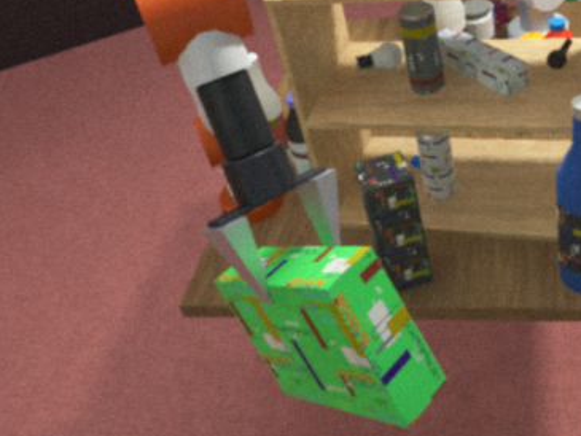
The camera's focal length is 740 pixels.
[request] Given 0.6 metres, is the bulb located at <381, 58> nearer the camera than that?
[reply] Nope
[request] i need the depth for the box located at <395, 220>
[reply] 1.007 metres
[request] What's the range from the camera to the spot at pixel <456, 140>?
[reply] 1.307 metres
[request] In this picture, how far from the camera is the spot at pixel <5, 261>?
[reply] 2.686 metres
